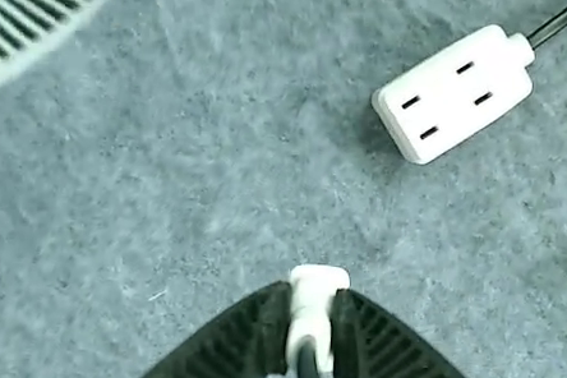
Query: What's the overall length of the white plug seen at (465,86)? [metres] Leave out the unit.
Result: 0.059
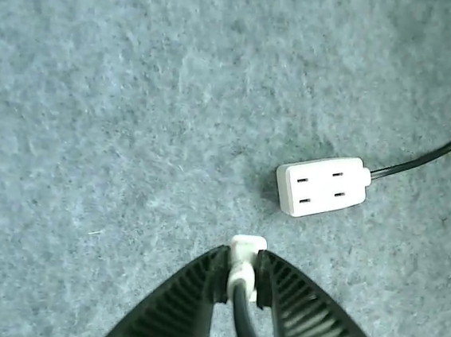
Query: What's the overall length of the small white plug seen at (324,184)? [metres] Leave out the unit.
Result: 0.058
